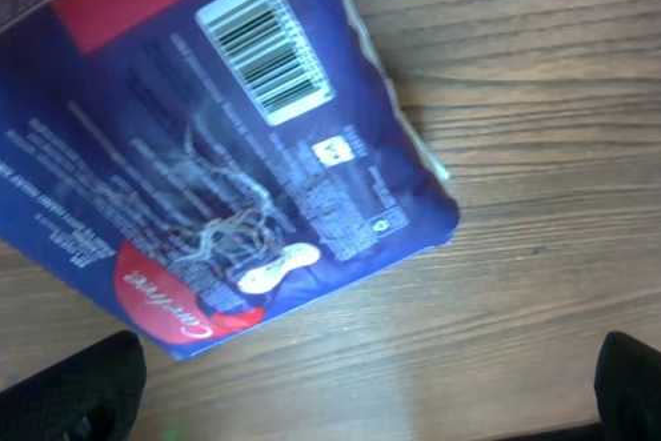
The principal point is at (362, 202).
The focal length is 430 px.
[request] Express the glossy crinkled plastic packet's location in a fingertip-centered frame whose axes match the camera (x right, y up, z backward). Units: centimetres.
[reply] (-4.6, 4.8, -1.5)
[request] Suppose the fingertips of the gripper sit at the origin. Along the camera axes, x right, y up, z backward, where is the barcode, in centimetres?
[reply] (-2.4, 7.4, 0.0)
